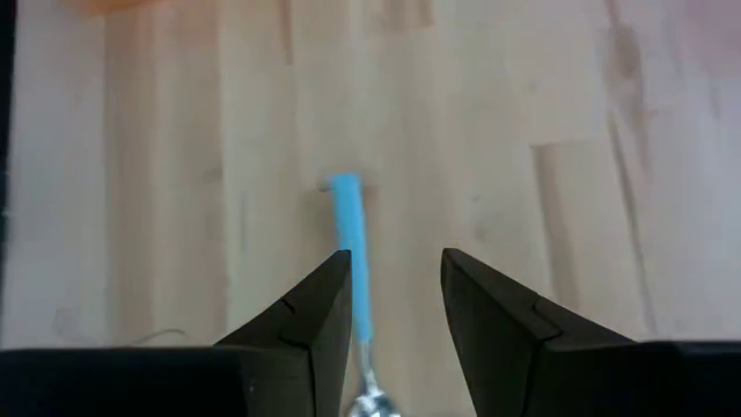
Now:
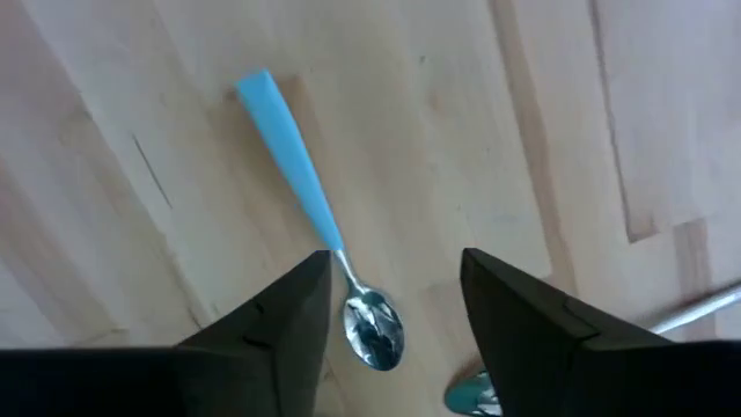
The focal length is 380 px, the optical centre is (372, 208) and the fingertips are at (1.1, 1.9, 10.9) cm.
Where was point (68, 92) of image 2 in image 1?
[217, 155]
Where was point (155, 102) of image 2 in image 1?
[269, 178]
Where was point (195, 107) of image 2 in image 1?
[295, 188]
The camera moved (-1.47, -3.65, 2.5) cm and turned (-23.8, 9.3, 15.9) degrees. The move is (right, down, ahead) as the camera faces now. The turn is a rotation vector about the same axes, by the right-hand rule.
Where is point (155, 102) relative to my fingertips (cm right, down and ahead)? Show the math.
Same point in image 1: (269, 178)
Lens distortion: small
Without the rotation = (269, 178) rotated by (23.8, -9.3, -15.9) degrees = (153, 44)
Shift in y = 44 - 102 = -58 px
Pixels from centre = 44 - 208 = -164 px
Depth = (focal length * move down - pixels from centre * move ahead) / shift = (380 * (-3.65) - (-164) * 2.5) / (-58) = (-1387 - (-410)) / (-58) = -977 / (-58) = 16.8 cm
Right of the camera: about -9.7 cm
Down from the camera: about -4.8 cm
Offset = (right, down, depth) - fingertips = (-9.7, -4.8, 16.8) - (1.1, 1.9, 10.9) = (-10.8, -6.7, 5.9) cm
Would the fingertips close on that exact spot? no
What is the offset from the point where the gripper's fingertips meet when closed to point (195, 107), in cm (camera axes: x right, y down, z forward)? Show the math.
Same point in image 1: (295, 188)
Lens distortion: small
Without the rotation = (295, 188) rotated by (23.8, -9.3, -15.9) degrees = (188, 49)
Shift in y = 49 - 107 = -58 px
Pixels from centre = 49 - 208 = -159 px
Depth = (focal length * move down - pixels from centre * move ahead) / shift = (380 * (-3.65) - (-159) * 2.5) / (-58) = (-1387 - (-397.5)) / (-58) = -989.5 / (-58) = 17.1 cm
Right of the camera = (x - centre x) * depth / focal length = (195 - 372) * 17.1 / 380 = -8.0 cm
Down from the camera = (y - centre y) * depth / focal length = (107 - 208) * 17.1 / 380 = -4.5 cm
Offset = (right, down, depth) - fingertips = (-8.0, -4.5, 17.1) - (1.1, 1.9, 10.9) = (-9.1, -6.4, 6.2) cm
Would the fingertips close on that exact spot? no
